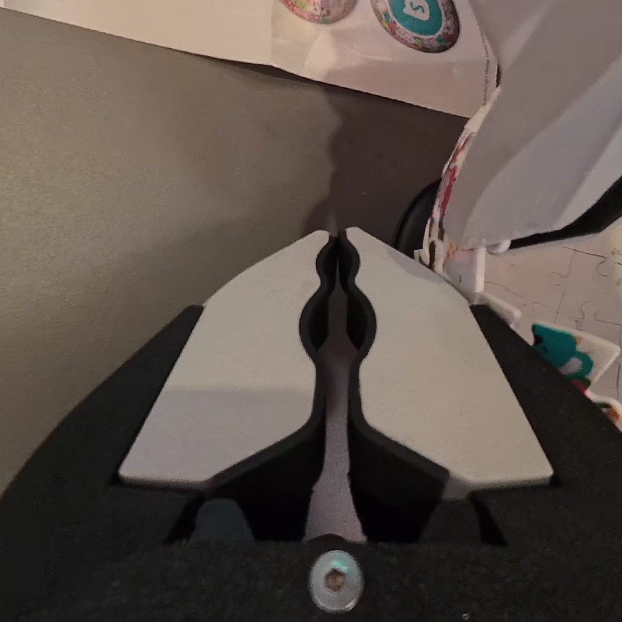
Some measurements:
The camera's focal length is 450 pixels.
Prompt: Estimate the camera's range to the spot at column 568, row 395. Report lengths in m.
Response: 0.074 m.

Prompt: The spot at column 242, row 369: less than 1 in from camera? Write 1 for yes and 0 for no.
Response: 0

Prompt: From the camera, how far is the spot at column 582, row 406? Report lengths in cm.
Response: 7.2 cm.

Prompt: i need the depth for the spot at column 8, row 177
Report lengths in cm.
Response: 12.4 cm.

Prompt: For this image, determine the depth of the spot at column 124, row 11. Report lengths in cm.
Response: 13.6 cm.

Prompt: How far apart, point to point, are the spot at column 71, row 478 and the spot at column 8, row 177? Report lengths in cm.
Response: 9.4 cm.

